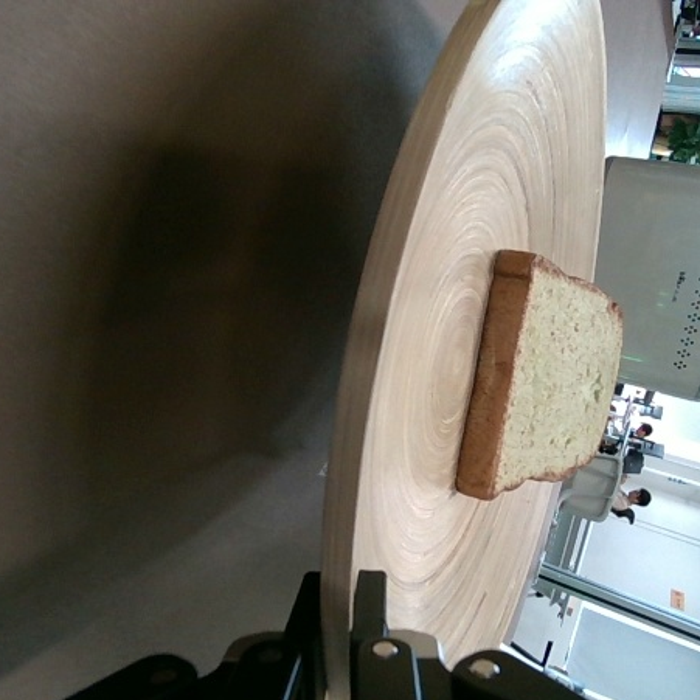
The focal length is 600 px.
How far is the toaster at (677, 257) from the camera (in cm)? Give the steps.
True size ~ 24.4 cm
Edge pixels: (662, 392), (688, 164)
Apparent size = sqrt((688 - 662)**2 + (392 - 164)**2) = 229 px
Distance = focal length * true size / apparent size = 600 * 24.4 / 229 = 63.9 cm
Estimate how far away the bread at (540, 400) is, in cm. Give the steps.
True size ~ 9.1 cm
Edge pixels: (526, 480), (564, 274)
Apparent size = sqrt((564 - 526)**2 + (480 - 274)**2) = 209 px
Distance = focal length * true size / apparent size = 600 * 9.1 / 209 = 26.1 cm
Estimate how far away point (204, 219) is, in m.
0.16
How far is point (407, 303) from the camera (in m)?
0.18
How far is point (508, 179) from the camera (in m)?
0.22
